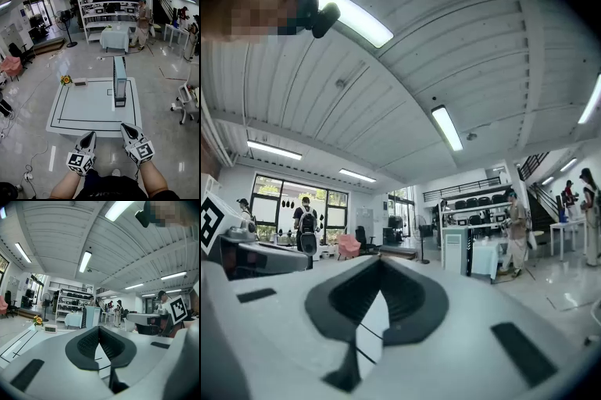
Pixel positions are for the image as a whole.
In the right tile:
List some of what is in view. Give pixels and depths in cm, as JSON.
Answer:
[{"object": "holder", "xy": [456, 251], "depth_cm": 29.1}]

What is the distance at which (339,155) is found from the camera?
7.816 ft

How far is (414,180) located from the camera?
4423mm

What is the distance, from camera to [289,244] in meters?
2.600

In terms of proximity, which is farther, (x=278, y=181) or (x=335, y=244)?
(x=335, y=244)

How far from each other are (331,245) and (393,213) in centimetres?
324.8

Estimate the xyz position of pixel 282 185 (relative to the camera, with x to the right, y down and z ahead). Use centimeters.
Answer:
(-385.6, -48.9, 271.4)

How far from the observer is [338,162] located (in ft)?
9.600

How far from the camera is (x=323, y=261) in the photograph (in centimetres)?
291.2

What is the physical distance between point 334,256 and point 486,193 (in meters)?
5.126

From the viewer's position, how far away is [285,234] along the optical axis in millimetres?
2502

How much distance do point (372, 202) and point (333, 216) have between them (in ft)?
6.243

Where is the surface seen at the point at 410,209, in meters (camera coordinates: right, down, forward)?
(0.500, 0.539, 6.530)

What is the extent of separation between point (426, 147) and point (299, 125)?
271.9 cm

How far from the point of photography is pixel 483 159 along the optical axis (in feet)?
10.082

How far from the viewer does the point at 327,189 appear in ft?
13.461

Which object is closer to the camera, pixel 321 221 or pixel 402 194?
pixel 321 221

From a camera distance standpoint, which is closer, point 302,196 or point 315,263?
point 315,263
